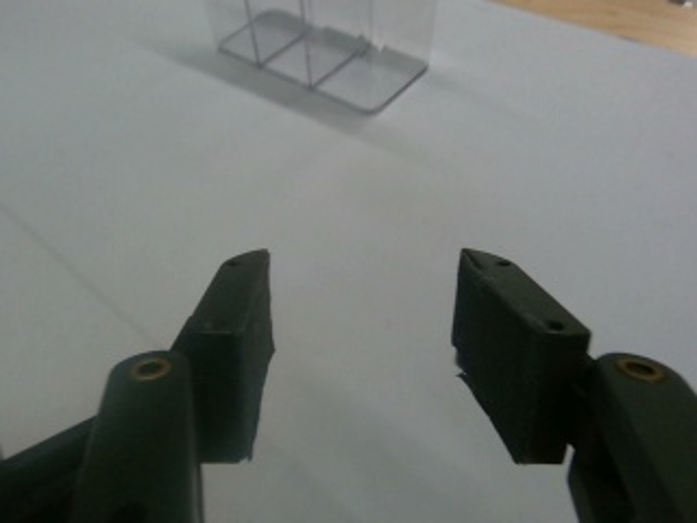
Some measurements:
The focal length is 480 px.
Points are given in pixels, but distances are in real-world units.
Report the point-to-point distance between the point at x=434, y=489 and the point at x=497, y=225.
11cm
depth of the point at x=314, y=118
25cm
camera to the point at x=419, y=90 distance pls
27cm
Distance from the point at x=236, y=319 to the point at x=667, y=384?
6cm
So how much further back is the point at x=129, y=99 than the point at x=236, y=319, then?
20cm
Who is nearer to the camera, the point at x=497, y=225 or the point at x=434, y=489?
The point at x=434, y=489
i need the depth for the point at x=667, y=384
7cm
